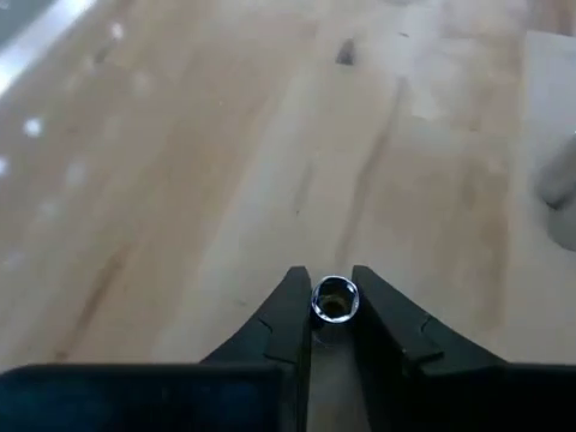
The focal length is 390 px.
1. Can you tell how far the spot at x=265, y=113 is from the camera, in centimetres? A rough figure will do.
The depth is 15 centimetres.
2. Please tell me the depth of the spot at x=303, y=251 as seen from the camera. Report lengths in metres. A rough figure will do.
Roughly 0.12 metres.
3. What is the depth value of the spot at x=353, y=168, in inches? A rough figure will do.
About 5 inches from the camera.
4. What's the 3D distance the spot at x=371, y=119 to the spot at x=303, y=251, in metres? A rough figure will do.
About 0.06 metres apart.
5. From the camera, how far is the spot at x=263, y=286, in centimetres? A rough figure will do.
Estimated at 11 centimetres.
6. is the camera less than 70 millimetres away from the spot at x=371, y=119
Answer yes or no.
no
